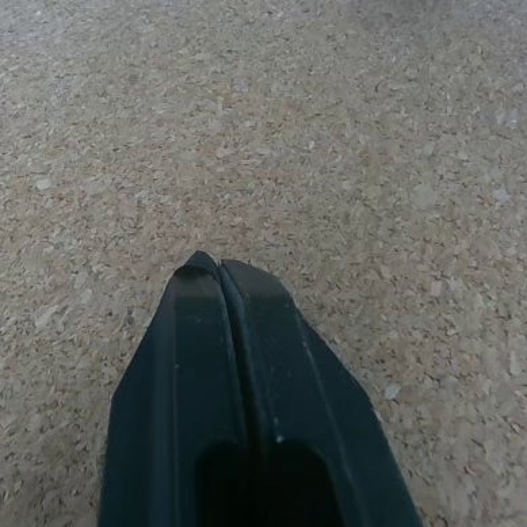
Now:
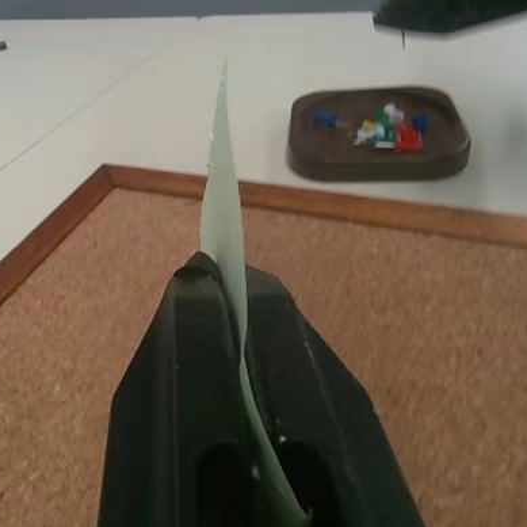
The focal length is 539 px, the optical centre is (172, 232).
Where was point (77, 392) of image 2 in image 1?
[58, 15]
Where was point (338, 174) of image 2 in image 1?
out of view
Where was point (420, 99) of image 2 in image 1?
out of view
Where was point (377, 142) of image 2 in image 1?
out of view
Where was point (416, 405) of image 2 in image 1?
[387, 29]
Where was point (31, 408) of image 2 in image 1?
[11, 25]
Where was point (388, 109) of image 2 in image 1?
out of view
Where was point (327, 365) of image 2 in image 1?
on the gripper
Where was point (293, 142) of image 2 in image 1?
out of view
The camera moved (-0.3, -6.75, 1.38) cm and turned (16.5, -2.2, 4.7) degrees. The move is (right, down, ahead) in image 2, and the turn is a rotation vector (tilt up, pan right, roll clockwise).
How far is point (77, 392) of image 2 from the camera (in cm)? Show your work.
In image 1: (58, 15)
Lens distortion: small
Without the rotation = (58, 15) rotated by (-16.5, 2.2, -4.7) degrees = (76, 190)
Shift in y = 190 - 392 = -202 px
Pixels from centre = 190 - 232 = -42 px
Depth = (focal length * move down - pixels from centre * move ahead) / shift = (539 * (-6.75) - (-42) * 1.38) / (-202) = (-3638.25 - (-57.96)) / (-202) = -3580.29 / (-202) = 17.7 cm
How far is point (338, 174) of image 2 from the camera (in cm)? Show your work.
In image 1: out of view, so can't triangulate
Estimated depth: about 26.5 cm
